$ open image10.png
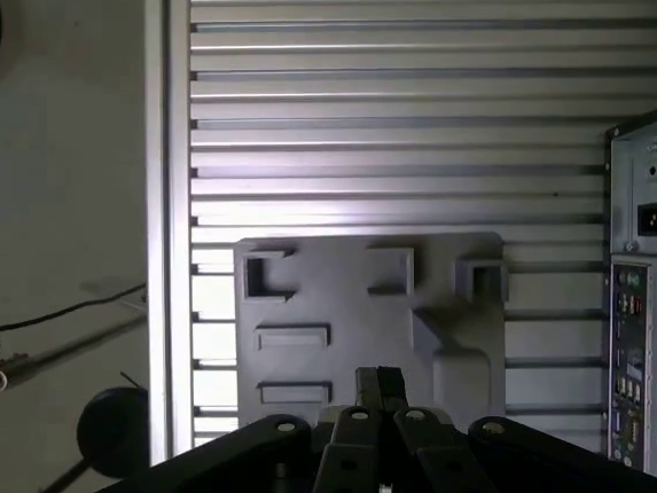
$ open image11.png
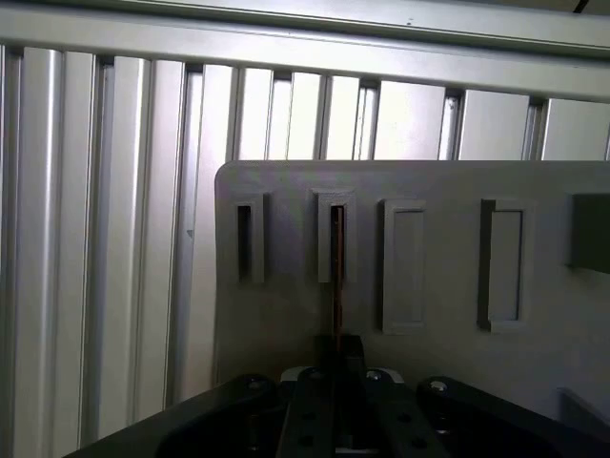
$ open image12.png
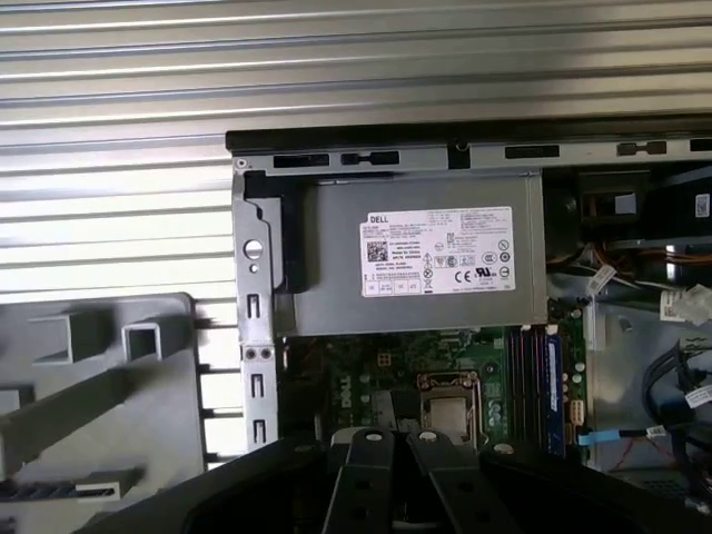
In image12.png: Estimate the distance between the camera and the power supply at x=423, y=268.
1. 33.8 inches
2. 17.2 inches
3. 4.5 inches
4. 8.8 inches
4
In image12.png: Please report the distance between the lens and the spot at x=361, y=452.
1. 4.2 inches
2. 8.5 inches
1
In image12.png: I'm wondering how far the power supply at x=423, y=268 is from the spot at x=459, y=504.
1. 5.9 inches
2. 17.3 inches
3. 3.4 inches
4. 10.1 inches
1
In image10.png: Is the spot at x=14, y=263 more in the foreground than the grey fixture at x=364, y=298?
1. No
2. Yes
1
